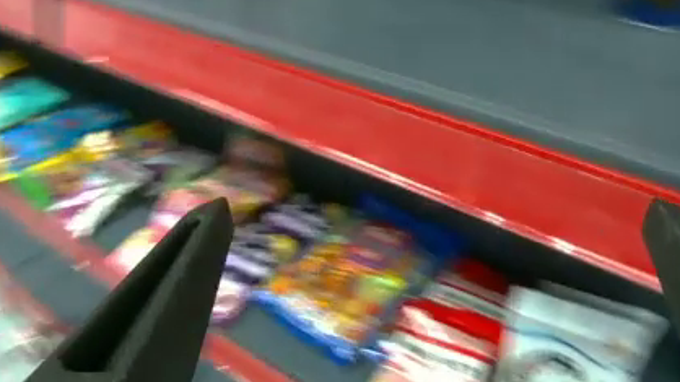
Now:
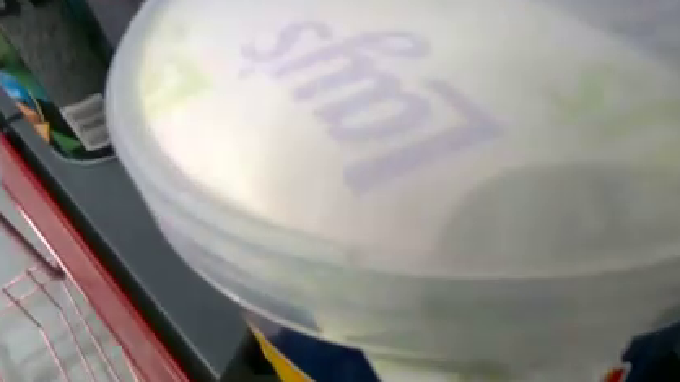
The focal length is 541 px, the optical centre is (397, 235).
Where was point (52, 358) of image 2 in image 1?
out of view
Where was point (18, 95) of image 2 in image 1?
out of view
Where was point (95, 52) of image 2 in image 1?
out of view
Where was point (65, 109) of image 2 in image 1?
out of view
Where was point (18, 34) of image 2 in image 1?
out of view
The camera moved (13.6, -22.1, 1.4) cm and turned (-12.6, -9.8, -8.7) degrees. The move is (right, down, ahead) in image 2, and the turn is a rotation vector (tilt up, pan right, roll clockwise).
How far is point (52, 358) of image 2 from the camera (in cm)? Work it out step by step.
Same point in image 1: out of view, so can't triangulate
Estimated depth ≈ 122.0 cm
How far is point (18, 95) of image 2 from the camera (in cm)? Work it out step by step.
Same point in image 1: out of view, so can't triangulate
Estimated depth ≈ 29.8 cm
